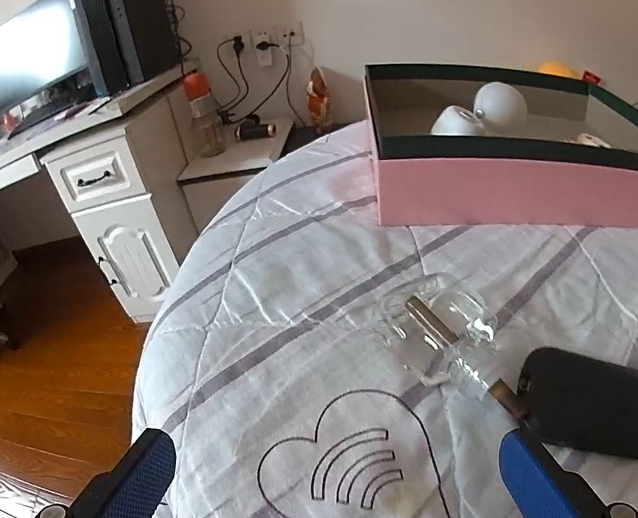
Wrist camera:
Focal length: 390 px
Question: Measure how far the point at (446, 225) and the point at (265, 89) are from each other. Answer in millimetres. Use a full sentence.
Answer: A string stretched from the point at (446, 225) to the point at (265, 89) would measure 1188 mm.

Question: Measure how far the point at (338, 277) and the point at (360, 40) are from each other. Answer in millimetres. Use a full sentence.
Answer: A string stretched from the point at (338, 277) to the point at (360, 40) would measure 1183 mm.

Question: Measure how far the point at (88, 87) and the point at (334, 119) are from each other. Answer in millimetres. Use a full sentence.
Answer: A string stretched from the point at (88, 87) to the point at (334, 119) would measure 872 mm.

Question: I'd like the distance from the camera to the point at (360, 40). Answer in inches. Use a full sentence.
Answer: The distance between the lens and the point at (360, 40) is 44.4 in.

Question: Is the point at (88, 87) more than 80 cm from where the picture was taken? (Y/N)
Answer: Y

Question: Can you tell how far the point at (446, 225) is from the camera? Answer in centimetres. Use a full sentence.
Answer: In this image, the depth of the point at (446, 225) is roughly 23.3 cm.

